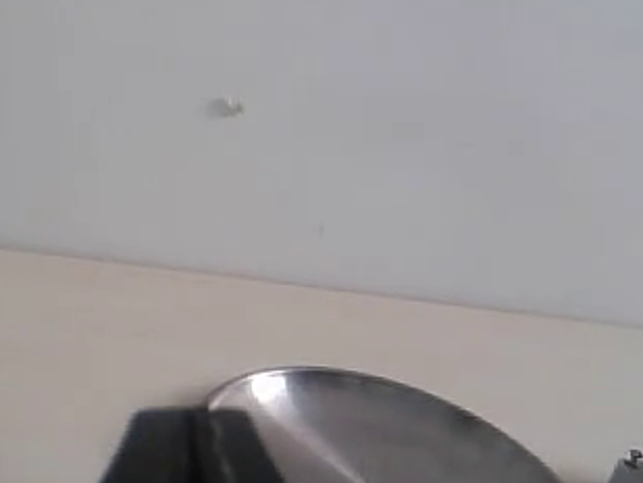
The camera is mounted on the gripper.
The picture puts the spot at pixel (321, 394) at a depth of 58.6 centimetres.
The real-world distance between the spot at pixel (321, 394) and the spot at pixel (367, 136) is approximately 20.9 centimetres.
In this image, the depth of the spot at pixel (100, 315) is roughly 62.8 centimetres.
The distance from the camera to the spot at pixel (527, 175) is 76.5 centimetres.
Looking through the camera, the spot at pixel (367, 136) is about 71.7 centimetres away.
